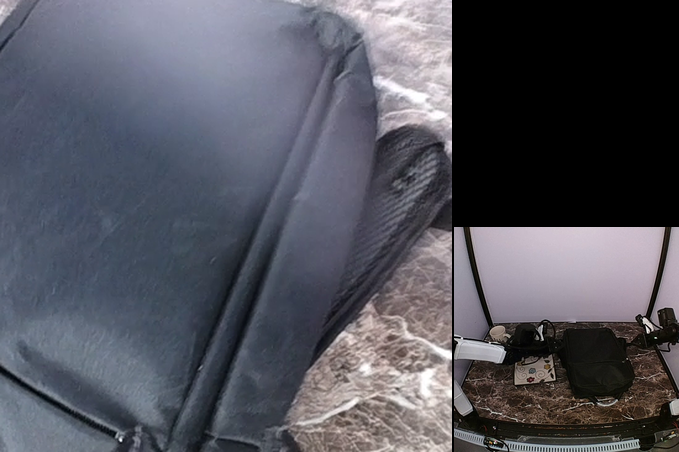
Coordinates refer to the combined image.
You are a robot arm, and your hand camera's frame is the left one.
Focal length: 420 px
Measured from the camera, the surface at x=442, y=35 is 33.0 cm away.
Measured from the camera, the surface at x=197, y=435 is 18.0 cm away.
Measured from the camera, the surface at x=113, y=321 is 18.8 cm away.
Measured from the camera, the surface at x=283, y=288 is 20.8 cm away.
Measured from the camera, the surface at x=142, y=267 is 19.8 cm away.
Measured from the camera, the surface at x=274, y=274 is 20.8 cm away.
